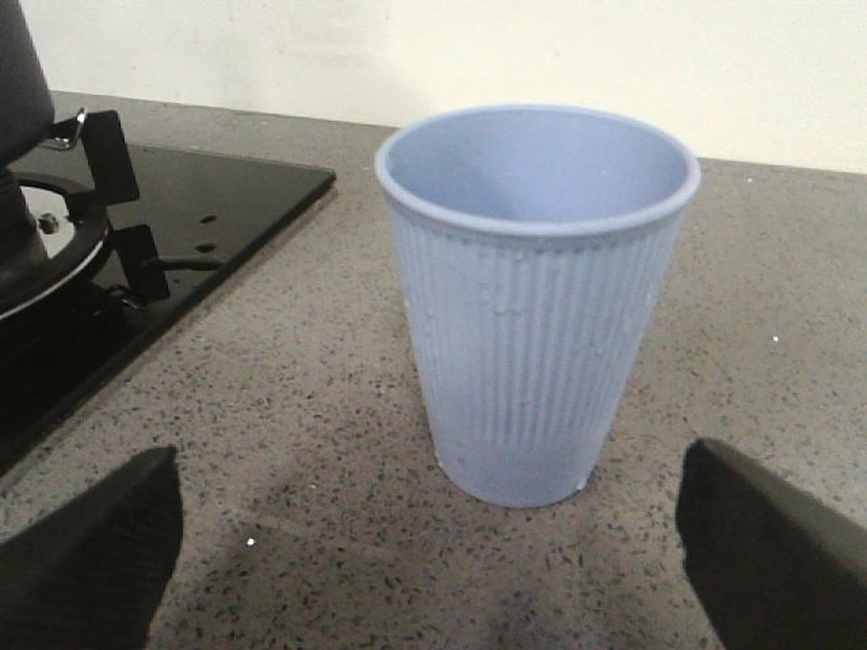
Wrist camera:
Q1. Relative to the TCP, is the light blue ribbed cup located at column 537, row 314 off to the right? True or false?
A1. true

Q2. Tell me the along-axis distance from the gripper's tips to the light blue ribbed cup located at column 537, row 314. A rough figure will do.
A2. approximately 5 centimetres

